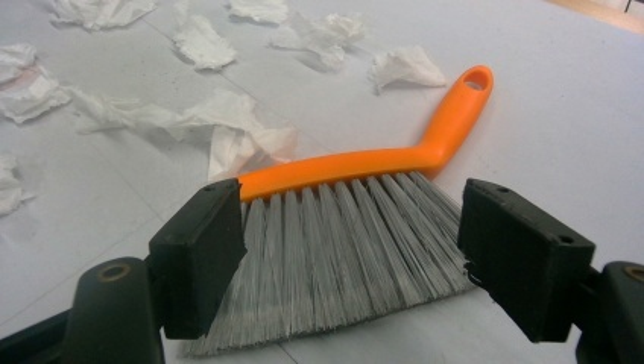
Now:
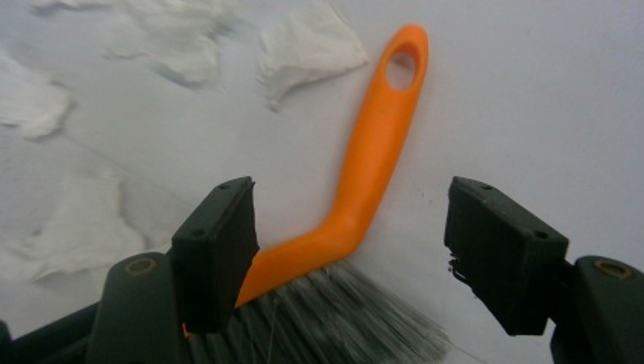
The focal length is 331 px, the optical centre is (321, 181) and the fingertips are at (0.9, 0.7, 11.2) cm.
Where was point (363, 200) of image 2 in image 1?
[448, 143]
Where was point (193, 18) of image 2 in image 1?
[337, 33]
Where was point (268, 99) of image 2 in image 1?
[372, 88]
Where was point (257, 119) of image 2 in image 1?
[362, 96]
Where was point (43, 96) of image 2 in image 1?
[218, 52]
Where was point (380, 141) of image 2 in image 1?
[459, 112]
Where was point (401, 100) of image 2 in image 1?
[476, 95]
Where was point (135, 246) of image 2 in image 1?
[260, 129]
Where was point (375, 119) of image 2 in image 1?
[456, 100]
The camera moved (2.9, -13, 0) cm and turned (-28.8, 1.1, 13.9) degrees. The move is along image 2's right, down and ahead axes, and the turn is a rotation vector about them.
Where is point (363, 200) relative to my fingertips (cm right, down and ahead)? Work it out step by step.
In image 1: (448, 143)
Lens distortion: small
Without the rotation = (448, 143) rotated by (28.8, -1.1, -13.9) degrees = (432, -91)
Disparity in y = -91 - 200 = -291 px
Pixels from centre = -91 - 181 = -272 px
Depth = (focal length * move down - pixels from centre * move ahead) / disparity = (331 * (-13) - (-272) * 0) / (-291) = (-4303 - 0) / (-291) = -4303 / (-291) = 14.8 cm
Right of the camera = (x - centre x) * depth / focal length = (363 - 321) * 14.8 / 331 = 1.9 cm
Down from the camera = (y - centre y) * depth / focal length = (200 - 181) * 14.8 / 331 = 0.8 cm
Offset = (right, down, depth) - fingertips = (1.9, 0.8, 14.8) - (0.9, 0.7, 11.2) = (1.0, 0.1, 3.6) cm
If I closed now, would that point be between the fingertips? no
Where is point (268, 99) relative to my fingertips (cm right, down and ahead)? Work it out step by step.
In image 1: (372, 88)
Lens distortion: small
Without the rotation = (372, 88) rotated by (28.8, -1.1, -13.9) degrees = (325, -156)
Disparity in y = -156 - 99 = -255 px
Pixels from centre = -156 - 181 = -337 px
Depth = (focal length * move down - pixels from centre * move ahead) / disparity = (331 * (-13) - (-337) * 0) / (-255) = (-4303 - 0) / (-255) = -4303 / (-255) = 16.9 cm
Right of the camera = (x - centre x) * depth / focal length = (268 - 321) * 16.9 / 331 = -2.7 cm
Down from the camera = (y - centre y) * depth / focal length = (99 - 181) * 16.9 / 331 = -4.2 cm
Offset = (right, down, depth) - fingertips = (-2.7, -4.2, 16.9) - (0.9, 0.7, 11.2) = (-3.6, -4.9, 5.7) cm
If I closed now, would that point be between the fingertips? no
